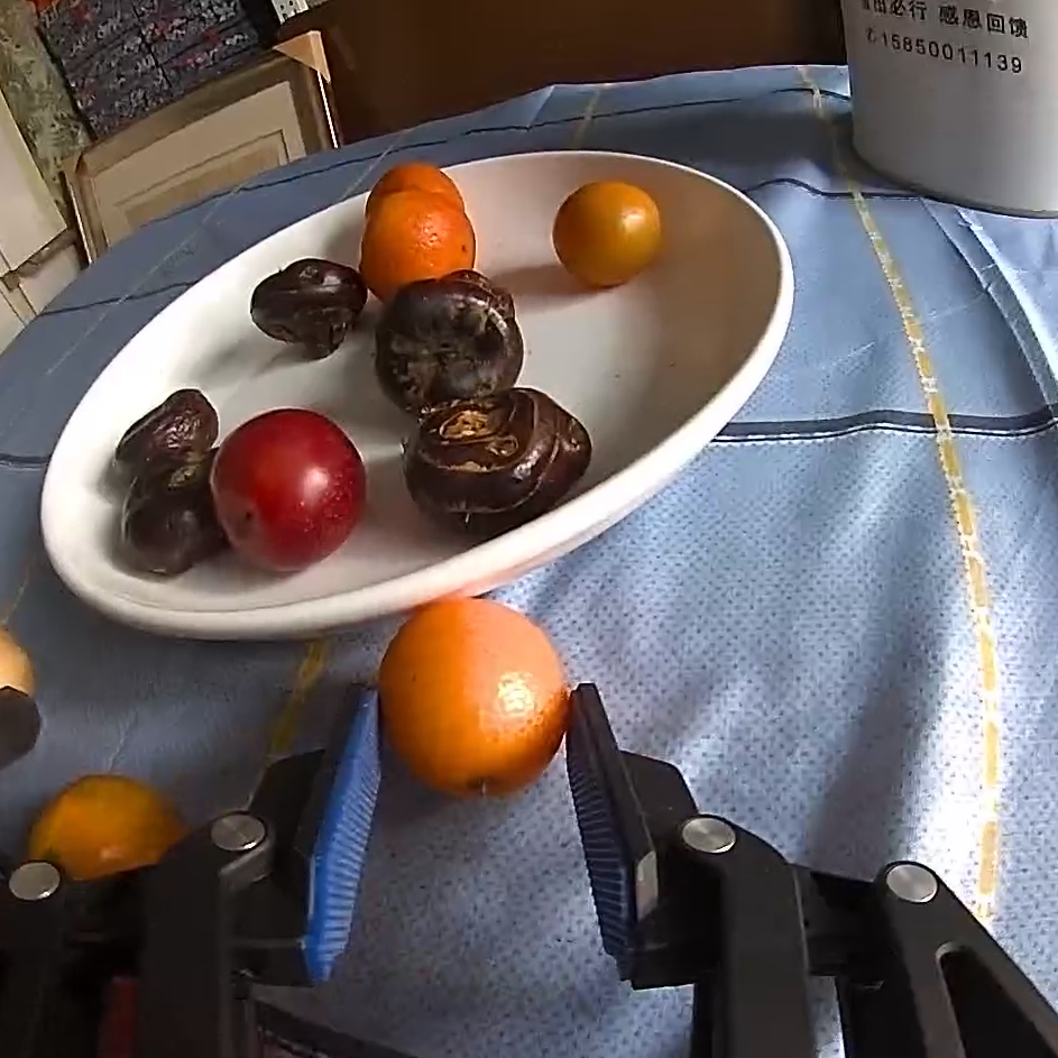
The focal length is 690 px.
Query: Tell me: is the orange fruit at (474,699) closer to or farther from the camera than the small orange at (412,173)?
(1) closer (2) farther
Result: 1
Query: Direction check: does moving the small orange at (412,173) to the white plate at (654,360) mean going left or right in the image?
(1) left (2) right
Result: 2
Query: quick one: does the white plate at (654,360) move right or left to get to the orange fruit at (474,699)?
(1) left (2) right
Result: 1
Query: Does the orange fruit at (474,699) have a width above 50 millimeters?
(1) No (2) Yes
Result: 1
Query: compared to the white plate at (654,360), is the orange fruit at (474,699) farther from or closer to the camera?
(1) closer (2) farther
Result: 1
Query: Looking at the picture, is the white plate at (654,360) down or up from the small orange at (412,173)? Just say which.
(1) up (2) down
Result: 2
